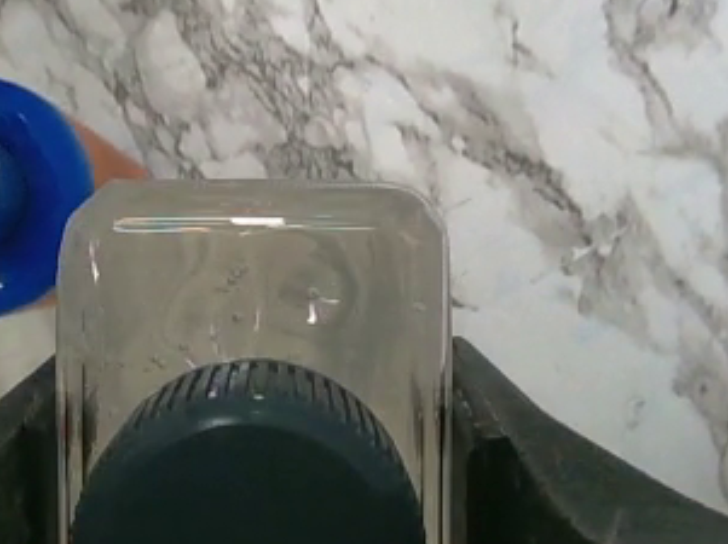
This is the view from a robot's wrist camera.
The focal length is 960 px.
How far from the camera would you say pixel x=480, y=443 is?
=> 100 millimeters
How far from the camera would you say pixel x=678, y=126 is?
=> 358 millimeters
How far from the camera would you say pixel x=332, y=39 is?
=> 348 millimeters
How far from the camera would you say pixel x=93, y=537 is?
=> 89 millimeters
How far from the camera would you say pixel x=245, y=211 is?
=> 112 millimeters
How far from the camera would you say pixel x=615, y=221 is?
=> 356 millimeters
